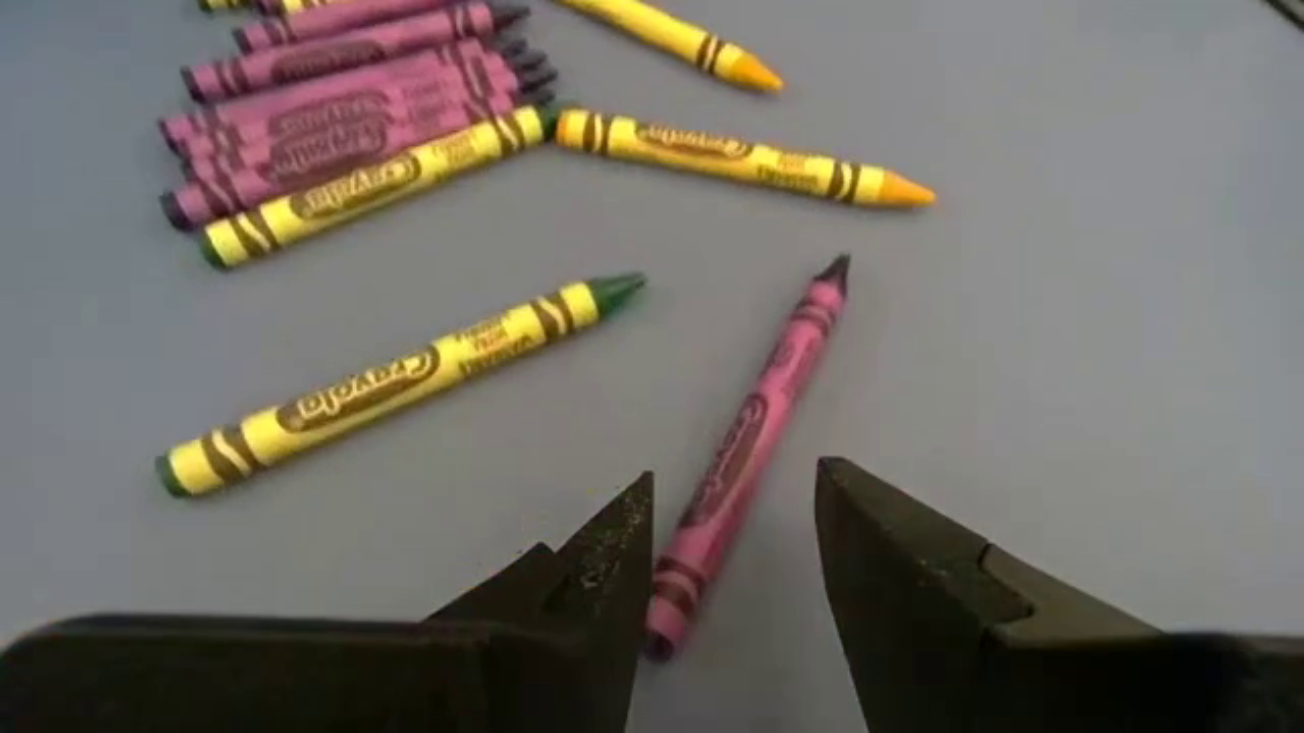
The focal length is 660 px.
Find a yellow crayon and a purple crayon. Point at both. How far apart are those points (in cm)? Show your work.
Yellow crayon: pixel (614, 135), depth ≈ 15.8 cm
Purple crayon: pixel (241, 74), depth ≈ 16.6 cm
Gap across the image ≈ 9.7 cm
Depth gap = 16.6 - 15.8 = 0.8 cm
Straight-line distance = √(gap across the image² + depth gap²) = √(9.7² + 0.8²) = 9.7 cm
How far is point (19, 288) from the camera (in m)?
0.133
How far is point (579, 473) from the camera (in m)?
0.117
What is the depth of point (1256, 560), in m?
0.115
